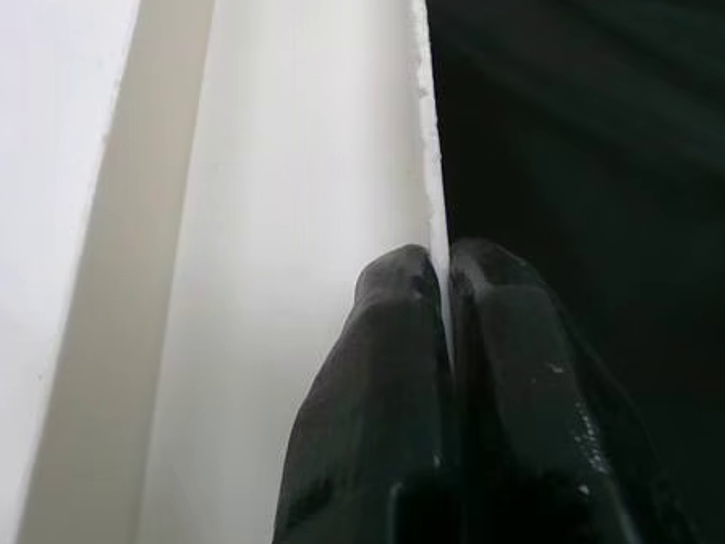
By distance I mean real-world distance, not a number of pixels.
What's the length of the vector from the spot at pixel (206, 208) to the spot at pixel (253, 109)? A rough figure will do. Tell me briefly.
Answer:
It's about 3 cm.
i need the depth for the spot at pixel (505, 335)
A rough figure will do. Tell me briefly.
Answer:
7 cm from the camera.
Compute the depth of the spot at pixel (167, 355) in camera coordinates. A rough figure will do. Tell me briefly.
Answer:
It's 14 cm away.
